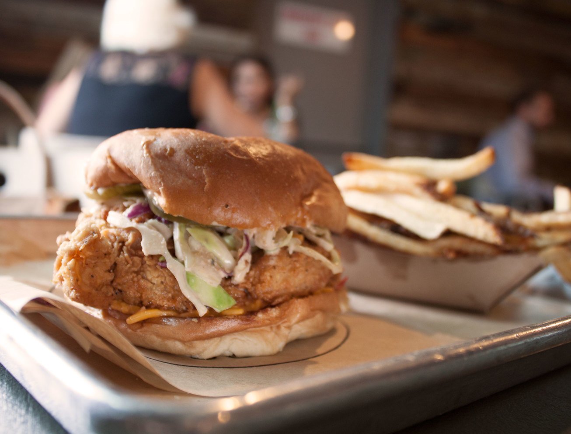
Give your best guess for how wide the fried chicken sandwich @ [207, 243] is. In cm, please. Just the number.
11.8
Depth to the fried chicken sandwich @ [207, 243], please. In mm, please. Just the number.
323
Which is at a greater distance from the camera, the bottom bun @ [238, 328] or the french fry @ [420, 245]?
french fry
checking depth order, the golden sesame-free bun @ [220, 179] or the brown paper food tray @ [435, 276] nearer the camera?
golden sesame-free bun
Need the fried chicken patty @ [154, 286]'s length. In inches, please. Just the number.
4.7
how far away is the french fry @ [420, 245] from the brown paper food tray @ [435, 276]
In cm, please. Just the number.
2.5
